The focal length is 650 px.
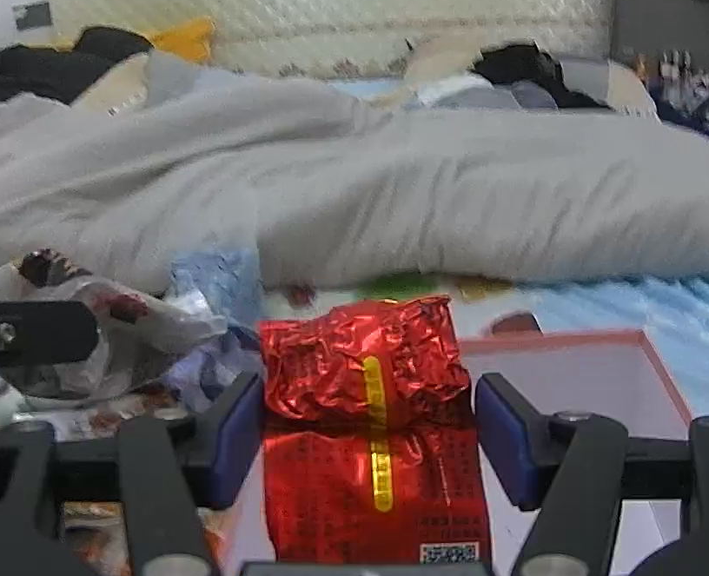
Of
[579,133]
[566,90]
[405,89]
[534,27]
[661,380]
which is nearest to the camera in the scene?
[661,380]

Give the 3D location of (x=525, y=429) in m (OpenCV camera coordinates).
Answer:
(0.028, 0.024, 0.104)

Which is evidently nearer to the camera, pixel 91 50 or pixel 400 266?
pixel 400 266

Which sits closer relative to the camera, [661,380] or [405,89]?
[661,380]

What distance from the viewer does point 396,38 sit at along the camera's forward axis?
1842mm

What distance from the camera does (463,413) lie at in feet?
0.46

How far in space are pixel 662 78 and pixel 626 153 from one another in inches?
47.91

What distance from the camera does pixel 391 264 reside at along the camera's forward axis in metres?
0.80

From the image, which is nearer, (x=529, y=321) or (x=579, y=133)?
(x=529, y=321)

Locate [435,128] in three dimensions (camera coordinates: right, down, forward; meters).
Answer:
(0.127, -0.250, 0.984)

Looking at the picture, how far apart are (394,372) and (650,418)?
410mm

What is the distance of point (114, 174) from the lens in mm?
839

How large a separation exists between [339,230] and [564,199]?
0.29m

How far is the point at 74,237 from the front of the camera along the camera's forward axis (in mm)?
789

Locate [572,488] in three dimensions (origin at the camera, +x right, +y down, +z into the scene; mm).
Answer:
(27, 26, 75)

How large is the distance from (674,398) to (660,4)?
1.83 m

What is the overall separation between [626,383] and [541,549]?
19.69 inches

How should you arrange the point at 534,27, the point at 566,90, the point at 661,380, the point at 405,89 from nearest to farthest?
the point at 661,380, the point at 566,90, the point at 405,89, the point at 534,27

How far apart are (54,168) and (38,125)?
0.36 m

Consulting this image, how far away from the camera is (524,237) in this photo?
769 millimetres

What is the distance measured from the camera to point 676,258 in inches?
28.98

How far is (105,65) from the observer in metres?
1.47

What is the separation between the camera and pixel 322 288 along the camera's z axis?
822 millimetres
